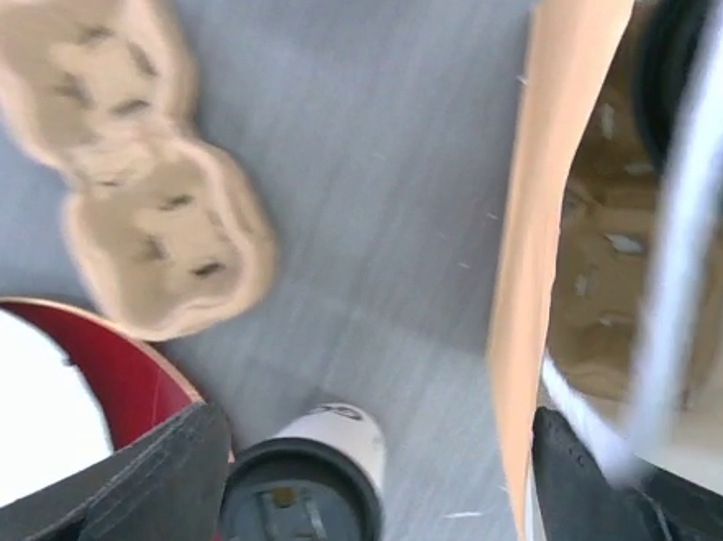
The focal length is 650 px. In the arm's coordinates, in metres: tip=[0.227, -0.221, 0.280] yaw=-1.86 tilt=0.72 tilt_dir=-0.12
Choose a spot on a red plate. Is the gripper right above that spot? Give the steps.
Red plate: at (138, 386)
Going straight down, the gripper lands at: (444, 292)
Gap right in the picture ≈ -0.205 m
Gap up in the picture ≈ -0.065 m
Picture right, in the arm's axes = (cos(yaw), sin(yaw)) = (cos(-1.86), sin(-1.86)) = (-0.285, -0.958)
Picture up, in the arm's axes = (-sin(yaw), cos(yaw)) = (0.958, -0.285)
Move = gap right × picture right + gap up × picture up = -0.205 × (-0.285, -0.958) + (-0.065) × (0.958, -0.285) = (-0.004, 0.215) m
New position = tip + move = (0.227, -0.221) + (-0.004, 0.215) = (0.223, -0.006) m
Distance to move = √((-0.004)² + 0.215²) = 0.215 m
Lined up (within 0.02 m)? 0.215 ≥ 0.02, so no
